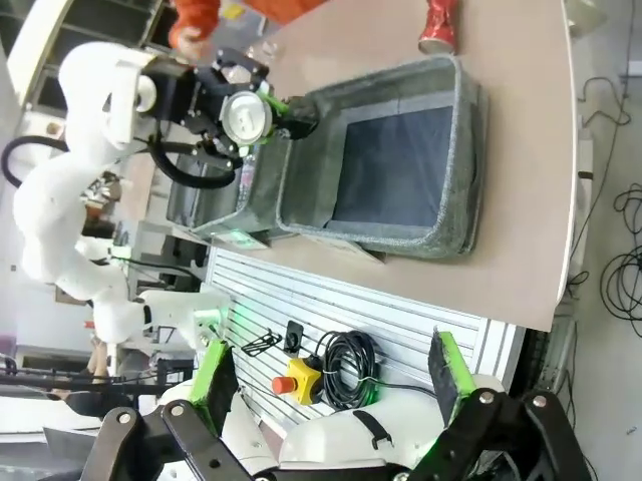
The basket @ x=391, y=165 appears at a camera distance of 49.5 cm.
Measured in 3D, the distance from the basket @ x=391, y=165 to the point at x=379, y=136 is 5.6 cm.
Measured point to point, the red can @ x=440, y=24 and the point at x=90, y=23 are 633.3 cm apart.
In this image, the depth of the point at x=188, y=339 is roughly 108.6 cm.
